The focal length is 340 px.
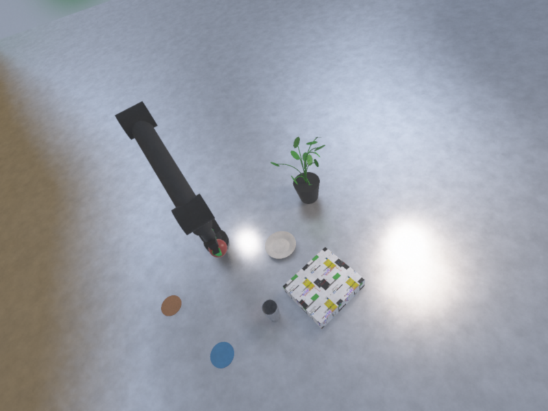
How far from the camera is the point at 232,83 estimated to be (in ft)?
8.297

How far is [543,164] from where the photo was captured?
1571mm

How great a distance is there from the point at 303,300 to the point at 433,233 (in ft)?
2.124

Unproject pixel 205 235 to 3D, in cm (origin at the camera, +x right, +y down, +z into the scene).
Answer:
(-22.9, 10.1, 111.4)

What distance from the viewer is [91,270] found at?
1.740 m

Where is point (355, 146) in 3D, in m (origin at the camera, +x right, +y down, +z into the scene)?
(0.457, -0.333, 1.886)

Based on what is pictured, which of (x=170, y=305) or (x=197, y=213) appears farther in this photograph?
(x=170, y=305)

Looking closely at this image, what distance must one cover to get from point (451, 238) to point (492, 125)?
75.8cm

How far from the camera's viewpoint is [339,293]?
133.7 cm

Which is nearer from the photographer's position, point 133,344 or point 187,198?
point 187,198

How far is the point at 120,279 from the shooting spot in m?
1.672

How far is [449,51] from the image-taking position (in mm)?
2229

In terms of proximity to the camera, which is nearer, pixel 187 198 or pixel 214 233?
pixel 187 198

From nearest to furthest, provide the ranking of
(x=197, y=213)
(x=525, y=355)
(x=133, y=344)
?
(x=197, y=213) < (x=525, y=355) < (x=133, y=344)

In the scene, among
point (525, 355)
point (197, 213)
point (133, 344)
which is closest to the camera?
point (197, 213)

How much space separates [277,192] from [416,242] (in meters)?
0.725

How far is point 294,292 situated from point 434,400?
59.8 cm

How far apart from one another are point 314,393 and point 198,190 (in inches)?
47.39

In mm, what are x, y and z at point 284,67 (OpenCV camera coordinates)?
(80, -1037, 2517)

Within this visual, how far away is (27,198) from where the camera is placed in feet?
7.254

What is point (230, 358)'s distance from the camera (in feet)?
4.365

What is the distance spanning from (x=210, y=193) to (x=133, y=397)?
1.025m

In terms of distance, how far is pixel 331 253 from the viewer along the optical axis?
144.9 cm
